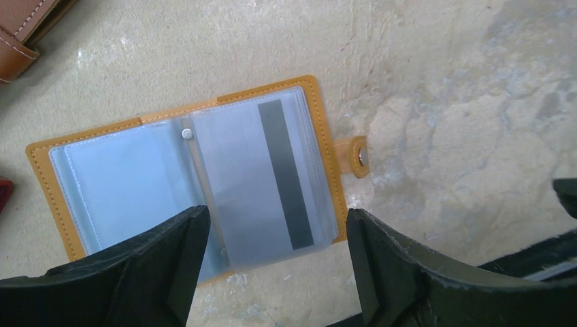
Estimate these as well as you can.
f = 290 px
* **nearer the camera, the table at (442, 102) or the brown wallet at (20, 34):** the brown wallet
* **point (190, 253) depth:** 12.1 cm
* **measured depth of point (38, 219):** 16.0 cm
* **distance between the table at (442, 102) and point (401, 131):** 3.4 cm
* **point (401, 131) camera range:** 18.8 cm
* **point (4, 76) or point (79, 274) farther away:** point (4, 76)
* **point (535, 200) range from camera:** 21.1 cm
